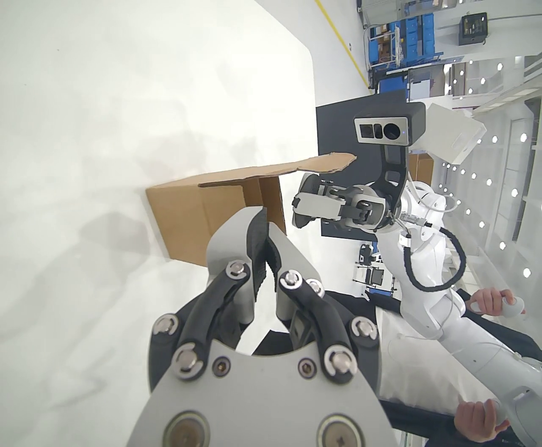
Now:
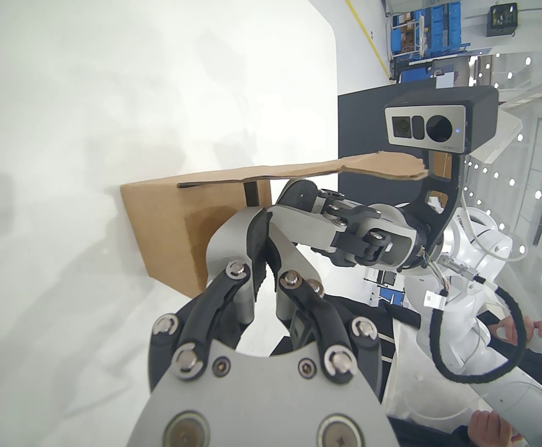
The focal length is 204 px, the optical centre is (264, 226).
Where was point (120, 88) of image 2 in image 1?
[148, 109]
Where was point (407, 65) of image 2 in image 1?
[385, 74]
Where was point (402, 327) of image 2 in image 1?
[384, 314]
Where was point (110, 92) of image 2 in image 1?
[141, 112]
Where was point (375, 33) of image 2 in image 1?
[354, 44]
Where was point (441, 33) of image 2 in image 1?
[416, 43]
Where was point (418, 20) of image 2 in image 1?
[394, 32]
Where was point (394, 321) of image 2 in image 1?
[377, 308]
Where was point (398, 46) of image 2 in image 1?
[375, 56]
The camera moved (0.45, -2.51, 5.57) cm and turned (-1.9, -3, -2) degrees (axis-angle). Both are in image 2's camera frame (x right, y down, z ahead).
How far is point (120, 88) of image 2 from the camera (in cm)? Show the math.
Match in image 1: (148, 109)
Lens distortion: too large to triangulate
Depth by eye ≈ 14.0 cm
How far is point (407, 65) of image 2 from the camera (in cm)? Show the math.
Match in image 1: (385, 74)
Lens distortion: too large to triangulate
Depth by eye ≈ 511.5 cm
